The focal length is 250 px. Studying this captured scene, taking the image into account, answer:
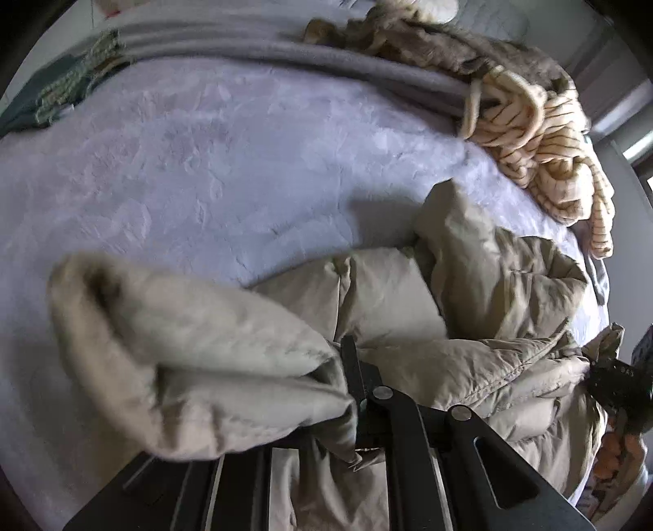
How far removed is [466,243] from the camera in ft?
0.49

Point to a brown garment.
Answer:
(449, 45)

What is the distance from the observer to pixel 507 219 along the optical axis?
10.98 inches

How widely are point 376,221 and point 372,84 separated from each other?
26.7 centimetres

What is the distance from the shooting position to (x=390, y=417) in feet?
0.22

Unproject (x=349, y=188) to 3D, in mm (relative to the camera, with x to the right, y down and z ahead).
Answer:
(19, -78, 203)

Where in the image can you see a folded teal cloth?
(61, 86)

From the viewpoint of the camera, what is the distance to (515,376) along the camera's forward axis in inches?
4.83

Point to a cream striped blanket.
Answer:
(551, 135)

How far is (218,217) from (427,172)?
0.725ft

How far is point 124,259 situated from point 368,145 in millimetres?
242

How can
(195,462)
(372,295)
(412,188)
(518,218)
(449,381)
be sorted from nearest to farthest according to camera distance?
1. (195,462)
2. (449,381)
3. (372,295)
4. (412,188)
5. (518,218)

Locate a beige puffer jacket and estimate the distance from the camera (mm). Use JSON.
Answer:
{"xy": [408, 294], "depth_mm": 150}

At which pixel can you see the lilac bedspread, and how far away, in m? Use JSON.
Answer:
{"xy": [204, 163], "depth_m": 0.171}

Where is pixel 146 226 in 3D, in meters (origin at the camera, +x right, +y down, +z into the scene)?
(-0.128, -0.039, 0.143)

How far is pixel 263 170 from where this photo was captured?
184 mm

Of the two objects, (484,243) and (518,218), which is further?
(518,218)

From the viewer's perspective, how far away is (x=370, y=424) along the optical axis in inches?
2.78

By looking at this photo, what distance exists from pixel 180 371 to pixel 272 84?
311 mm

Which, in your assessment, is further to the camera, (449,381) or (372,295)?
(372,295)

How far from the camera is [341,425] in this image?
7.0cm

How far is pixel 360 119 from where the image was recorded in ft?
0.81
